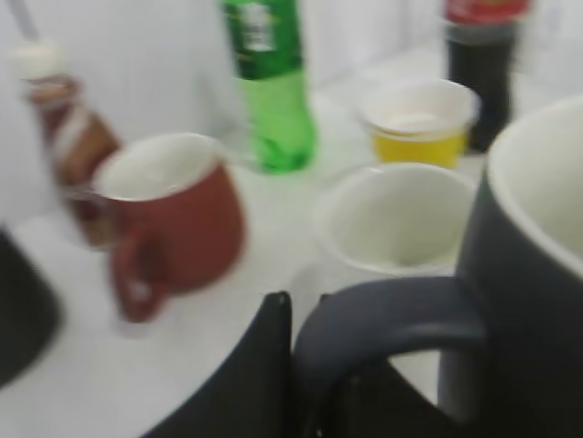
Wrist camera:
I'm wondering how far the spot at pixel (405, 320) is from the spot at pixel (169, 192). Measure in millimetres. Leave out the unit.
226
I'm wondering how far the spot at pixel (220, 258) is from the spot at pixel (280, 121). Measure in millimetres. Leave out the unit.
140
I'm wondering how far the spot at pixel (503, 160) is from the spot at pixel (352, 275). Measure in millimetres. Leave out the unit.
126
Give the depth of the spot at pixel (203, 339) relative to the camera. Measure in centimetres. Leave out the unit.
30.0
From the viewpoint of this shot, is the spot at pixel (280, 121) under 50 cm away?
Yes
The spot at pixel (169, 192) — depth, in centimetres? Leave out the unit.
28.4
